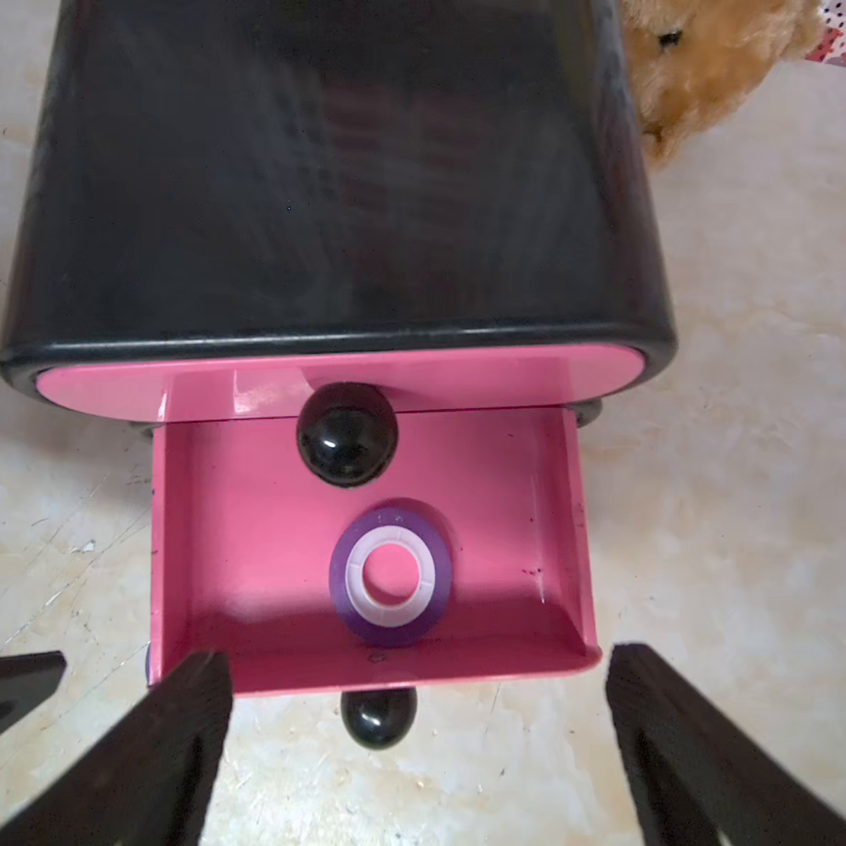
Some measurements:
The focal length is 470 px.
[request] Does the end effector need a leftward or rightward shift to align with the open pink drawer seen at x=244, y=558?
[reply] left
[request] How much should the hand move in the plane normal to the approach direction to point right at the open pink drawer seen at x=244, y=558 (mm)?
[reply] left by 78 mm / down by 64 mm
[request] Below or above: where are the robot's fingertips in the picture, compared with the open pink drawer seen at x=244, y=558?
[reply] below
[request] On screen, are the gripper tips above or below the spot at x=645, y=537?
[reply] below
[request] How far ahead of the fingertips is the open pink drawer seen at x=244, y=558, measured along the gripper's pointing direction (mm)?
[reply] 105 mm
